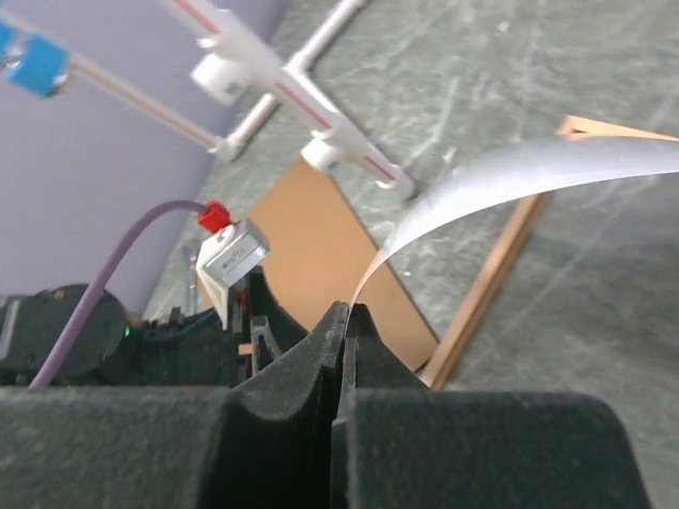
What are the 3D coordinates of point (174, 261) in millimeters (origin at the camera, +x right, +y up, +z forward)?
(-312, -13, 893)

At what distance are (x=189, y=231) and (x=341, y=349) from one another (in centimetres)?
84.3

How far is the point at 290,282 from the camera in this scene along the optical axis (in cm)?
68.8

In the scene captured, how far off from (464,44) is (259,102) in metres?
0.41

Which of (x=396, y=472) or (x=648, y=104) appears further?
(x=648, y=104)

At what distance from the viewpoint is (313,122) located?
45.0cm

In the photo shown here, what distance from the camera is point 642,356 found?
0.40 metres

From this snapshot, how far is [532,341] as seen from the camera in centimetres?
46.0

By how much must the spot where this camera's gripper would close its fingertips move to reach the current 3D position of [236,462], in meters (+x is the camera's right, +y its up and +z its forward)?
(-0.012, 0.001, -0.111)

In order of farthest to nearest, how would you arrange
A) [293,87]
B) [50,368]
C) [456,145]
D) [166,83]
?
1. [166,83]
2. [456,145]
3. [293,87]
4. [50,368]

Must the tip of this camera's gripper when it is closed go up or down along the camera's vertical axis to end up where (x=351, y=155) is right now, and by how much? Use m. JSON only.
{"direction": "up", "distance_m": 0.125}

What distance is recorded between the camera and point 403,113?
65.9 cm

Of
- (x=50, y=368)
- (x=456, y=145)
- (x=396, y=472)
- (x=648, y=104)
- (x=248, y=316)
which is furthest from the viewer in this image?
(x=456, y=145)

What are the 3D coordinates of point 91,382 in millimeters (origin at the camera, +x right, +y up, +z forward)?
(-153, -79, 293)

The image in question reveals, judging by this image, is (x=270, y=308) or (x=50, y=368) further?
(x=270, y=308)

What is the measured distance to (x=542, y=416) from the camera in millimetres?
31

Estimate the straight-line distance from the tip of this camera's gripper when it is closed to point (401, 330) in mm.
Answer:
412

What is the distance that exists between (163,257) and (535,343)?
71.6 cm

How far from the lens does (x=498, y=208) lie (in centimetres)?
52.7

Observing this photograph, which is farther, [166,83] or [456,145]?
[166,83]

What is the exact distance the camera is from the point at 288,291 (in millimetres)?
685

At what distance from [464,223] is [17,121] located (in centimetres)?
66.3

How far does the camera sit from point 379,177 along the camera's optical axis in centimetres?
55.3

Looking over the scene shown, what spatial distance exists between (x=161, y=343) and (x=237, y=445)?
329 mm

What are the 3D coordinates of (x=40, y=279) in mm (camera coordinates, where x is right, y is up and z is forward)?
(-490, -41, 782)

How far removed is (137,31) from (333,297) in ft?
1.85

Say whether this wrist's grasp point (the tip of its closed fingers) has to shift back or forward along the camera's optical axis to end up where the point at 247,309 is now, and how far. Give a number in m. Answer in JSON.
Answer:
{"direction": "forward", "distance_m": 0.207}
